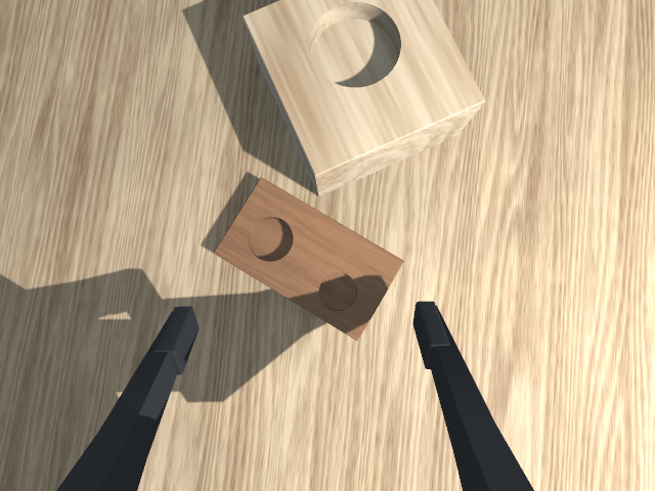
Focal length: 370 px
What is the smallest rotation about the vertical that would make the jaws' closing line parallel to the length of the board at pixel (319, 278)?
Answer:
approx. 32 deg
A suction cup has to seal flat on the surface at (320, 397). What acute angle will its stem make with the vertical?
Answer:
approx. 0 deg
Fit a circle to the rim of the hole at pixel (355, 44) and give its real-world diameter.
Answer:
approx. 39 millimetres
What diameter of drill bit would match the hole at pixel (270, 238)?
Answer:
approx. 22 millimetres
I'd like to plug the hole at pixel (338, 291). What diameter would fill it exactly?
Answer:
approx. 18 millimetres
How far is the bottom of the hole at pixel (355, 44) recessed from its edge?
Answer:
approx. 10 millimetres
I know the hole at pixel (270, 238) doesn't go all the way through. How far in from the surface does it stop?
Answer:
approx. 6 millimetres
